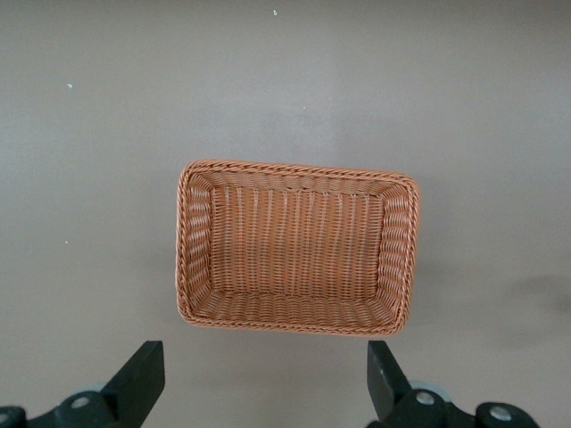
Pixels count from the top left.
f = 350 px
The brown basket at (x=288, y=247) sits 39.0 cm from the gripper's fingertips.
